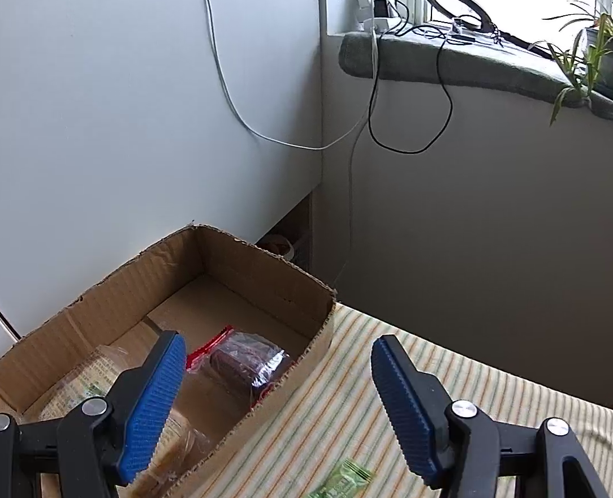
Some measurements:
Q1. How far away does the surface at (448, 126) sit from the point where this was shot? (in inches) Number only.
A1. 20.9

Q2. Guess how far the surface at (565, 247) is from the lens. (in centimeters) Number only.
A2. 51.0

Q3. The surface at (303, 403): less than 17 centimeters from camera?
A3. no

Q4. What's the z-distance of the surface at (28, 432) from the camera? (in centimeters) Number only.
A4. 5.7

